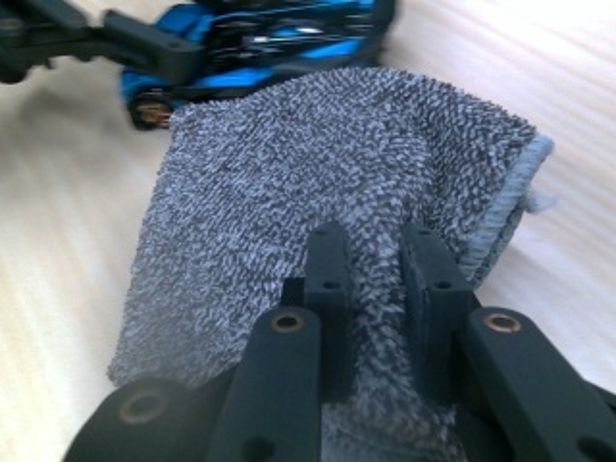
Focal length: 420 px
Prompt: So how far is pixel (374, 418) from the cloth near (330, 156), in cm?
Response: 6.1 cm

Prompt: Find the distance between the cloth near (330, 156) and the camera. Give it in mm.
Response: 104 mm

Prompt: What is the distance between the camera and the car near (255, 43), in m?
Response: 0.185 m

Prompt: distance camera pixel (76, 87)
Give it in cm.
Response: 26.4 cm

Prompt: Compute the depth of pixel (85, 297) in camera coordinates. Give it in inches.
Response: 7.5 in

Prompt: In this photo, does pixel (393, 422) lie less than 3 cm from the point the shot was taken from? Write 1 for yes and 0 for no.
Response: 0

